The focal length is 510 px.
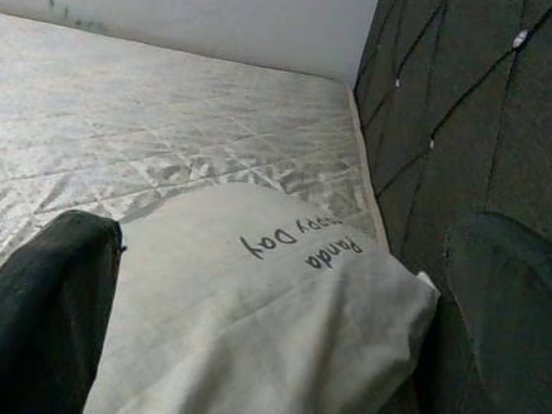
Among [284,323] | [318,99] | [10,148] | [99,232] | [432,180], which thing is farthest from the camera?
[318,99]

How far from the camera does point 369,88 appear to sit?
1076 millimetres

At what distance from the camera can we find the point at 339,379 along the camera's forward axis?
39.5 cm

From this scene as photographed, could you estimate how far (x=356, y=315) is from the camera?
442mm

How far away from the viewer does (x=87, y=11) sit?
126.4 cm

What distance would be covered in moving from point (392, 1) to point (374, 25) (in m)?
0.151

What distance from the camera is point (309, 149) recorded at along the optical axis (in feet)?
3.139

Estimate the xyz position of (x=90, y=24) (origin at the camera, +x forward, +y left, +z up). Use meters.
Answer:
(1.280, 0.472, 0.466)

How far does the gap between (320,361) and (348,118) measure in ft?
2.584

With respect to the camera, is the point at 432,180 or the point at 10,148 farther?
the point at 10,148

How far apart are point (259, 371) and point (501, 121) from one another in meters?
0.313

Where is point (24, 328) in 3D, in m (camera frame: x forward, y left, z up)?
(0.061, 0.031, -0.015)

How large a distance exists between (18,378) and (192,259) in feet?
1.173

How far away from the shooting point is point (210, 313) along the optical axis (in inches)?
14.50

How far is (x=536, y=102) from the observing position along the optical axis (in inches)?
16.81

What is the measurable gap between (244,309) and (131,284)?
8.6cm

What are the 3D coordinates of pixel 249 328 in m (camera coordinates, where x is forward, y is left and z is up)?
(0.372, 0.020, -0.087)

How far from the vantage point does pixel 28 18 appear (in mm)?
1279

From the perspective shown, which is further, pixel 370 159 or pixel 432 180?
pixel 370 159

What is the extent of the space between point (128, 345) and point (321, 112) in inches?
33.41

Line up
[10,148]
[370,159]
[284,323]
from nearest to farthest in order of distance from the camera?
[284,323]
[10,148]
[370,159]

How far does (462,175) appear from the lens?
536mm

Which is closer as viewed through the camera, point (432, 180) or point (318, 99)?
point (432, 180)
